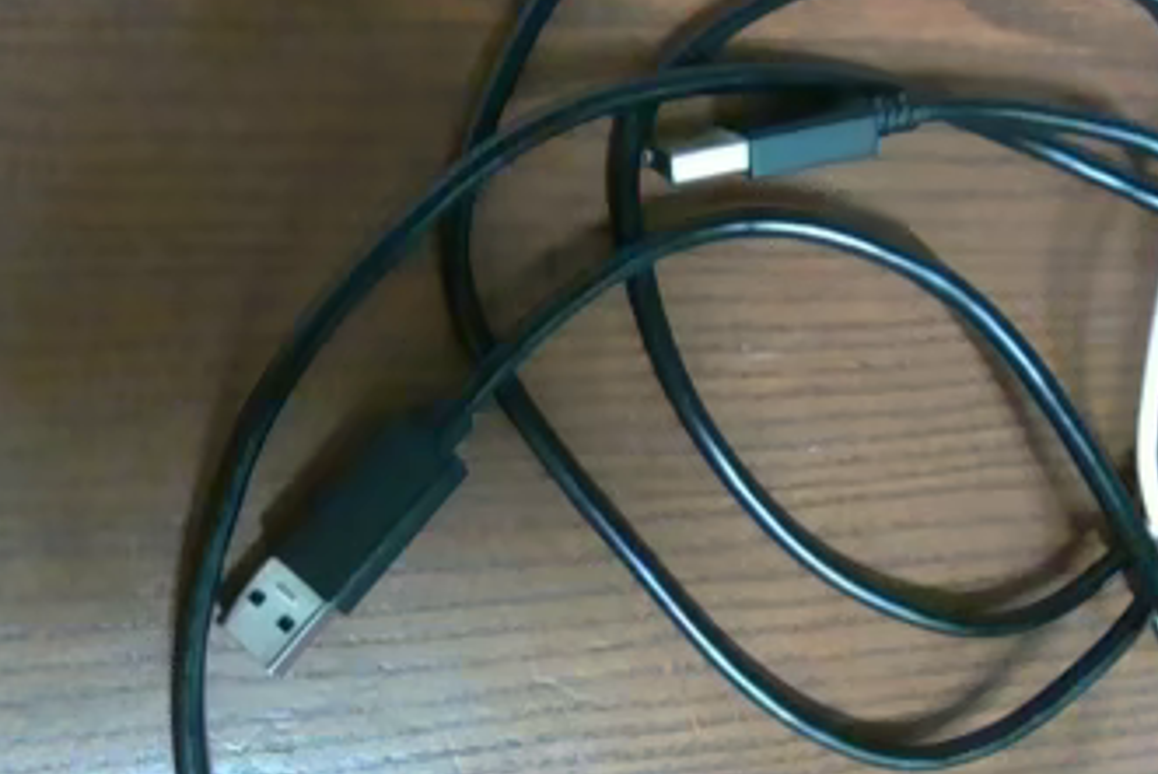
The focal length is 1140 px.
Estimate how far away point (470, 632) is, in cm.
17.3
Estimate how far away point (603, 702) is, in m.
0.18
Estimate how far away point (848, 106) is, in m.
0.18
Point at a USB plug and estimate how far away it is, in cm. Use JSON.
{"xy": [390, 488], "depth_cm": 16.0}
